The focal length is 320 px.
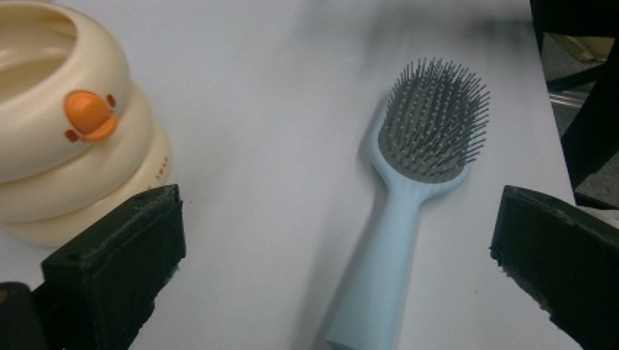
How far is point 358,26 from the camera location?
12.81 inches

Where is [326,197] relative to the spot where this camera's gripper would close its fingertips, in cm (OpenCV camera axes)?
(0.2, 0.9, 10.2)

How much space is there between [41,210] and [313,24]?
0.281m

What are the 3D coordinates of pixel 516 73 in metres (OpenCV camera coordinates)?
(0.197, -0.095, 0.297)

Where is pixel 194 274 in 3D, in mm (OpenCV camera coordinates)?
(-65, 58, 182)

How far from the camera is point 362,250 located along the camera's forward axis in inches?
7.68

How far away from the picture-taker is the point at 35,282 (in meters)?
0.176

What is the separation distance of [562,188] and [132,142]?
0.286m

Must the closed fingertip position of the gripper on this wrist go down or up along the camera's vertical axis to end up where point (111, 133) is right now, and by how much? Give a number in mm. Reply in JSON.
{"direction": "up", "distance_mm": 25}

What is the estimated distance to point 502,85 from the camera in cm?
28.7

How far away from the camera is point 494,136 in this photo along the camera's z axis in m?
0.253

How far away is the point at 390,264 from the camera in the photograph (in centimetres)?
16.7

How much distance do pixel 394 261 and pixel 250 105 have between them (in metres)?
0.166

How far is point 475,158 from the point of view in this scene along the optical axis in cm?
23.6

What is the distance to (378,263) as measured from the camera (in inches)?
6.58

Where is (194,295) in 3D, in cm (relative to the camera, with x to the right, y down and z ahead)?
(-6.3, 6.8, 17.5)

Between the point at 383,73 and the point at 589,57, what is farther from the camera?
the point at 589,57

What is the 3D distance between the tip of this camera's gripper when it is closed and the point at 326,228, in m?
0.094

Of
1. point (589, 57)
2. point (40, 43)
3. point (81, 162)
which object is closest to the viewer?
point (81, 162)

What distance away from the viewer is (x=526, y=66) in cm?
30.4

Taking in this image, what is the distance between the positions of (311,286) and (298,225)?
3.9 cm

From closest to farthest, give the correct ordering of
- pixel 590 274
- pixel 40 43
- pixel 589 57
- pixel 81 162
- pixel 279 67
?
pixel 590 274
pixel 81 162
pixel 40 43
pixel 279 67
pixel 589 57

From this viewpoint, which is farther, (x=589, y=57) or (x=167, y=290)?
(x=589, y=57)

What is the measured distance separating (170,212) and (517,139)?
27.1 centimetres

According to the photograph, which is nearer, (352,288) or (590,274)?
(590,274)

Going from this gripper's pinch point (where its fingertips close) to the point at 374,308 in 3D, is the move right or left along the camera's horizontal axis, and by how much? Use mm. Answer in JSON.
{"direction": "right", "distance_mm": 21}

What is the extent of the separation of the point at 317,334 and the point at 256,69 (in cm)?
22.1
